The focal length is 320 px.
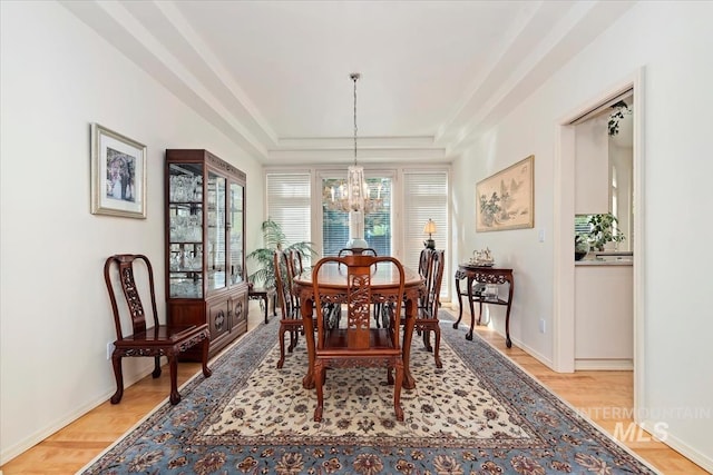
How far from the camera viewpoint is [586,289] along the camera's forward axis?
2.81 m

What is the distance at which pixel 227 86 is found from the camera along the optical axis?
332cm

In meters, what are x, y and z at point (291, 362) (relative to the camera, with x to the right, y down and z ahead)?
(-0.60, 1.15, 2.98)

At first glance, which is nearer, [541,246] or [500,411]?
[500,411]

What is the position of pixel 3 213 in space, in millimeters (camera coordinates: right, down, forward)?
(-1822, -127, 1679)

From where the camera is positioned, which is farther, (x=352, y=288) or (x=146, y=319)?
(x=146, y=319)

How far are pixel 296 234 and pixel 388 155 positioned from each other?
2.22 m

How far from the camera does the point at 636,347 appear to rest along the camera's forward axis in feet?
6.63

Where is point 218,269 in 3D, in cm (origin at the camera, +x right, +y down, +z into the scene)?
(-146, 34, 346)

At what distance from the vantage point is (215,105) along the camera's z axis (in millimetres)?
3574

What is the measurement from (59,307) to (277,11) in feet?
8.07

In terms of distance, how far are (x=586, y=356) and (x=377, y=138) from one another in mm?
4114

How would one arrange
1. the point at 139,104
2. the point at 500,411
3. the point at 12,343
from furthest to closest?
1. the point at 139,104
2. the point at 500,411
3. the point at 12,343

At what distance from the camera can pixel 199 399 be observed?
2293 millimetres

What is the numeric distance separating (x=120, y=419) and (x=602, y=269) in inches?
150

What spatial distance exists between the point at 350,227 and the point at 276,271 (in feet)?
11.5

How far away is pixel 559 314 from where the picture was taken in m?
2.79

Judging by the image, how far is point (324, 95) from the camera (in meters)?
3.78

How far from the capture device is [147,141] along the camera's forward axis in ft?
9.25

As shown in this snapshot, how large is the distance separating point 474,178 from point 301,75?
2.92 m

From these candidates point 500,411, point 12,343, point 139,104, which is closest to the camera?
point 12,343

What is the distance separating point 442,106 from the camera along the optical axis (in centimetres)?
416

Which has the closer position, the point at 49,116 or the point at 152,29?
the point at 49,116
